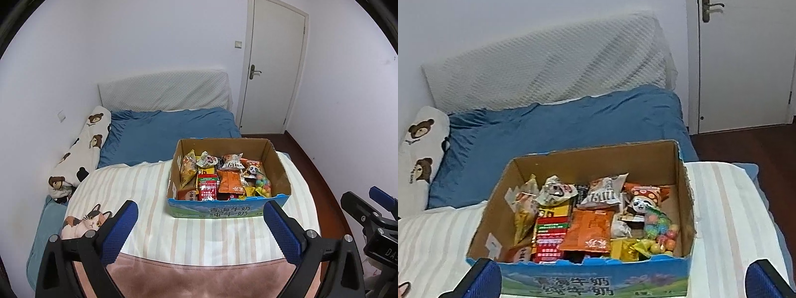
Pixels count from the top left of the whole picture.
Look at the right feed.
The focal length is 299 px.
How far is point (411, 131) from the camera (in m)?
1.348
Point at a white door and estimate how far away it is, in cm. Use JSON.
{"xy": [745, 3], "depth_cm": 150.6}
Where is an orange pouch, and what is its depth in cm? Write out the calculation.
Pixel: (588, 232)
Edges: (568, 229), (611, 233)
Apparent size = sqrt((611 - 568)^2 + (233 - 229)^2) = 43 px
True size ≈ 6.7 cm
Depth = focal length * true size / apparent size = 299 * 6.7 / 43 = 46.6 cm
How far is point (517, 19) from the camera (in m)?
1.488
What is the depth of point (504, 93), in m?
1.691
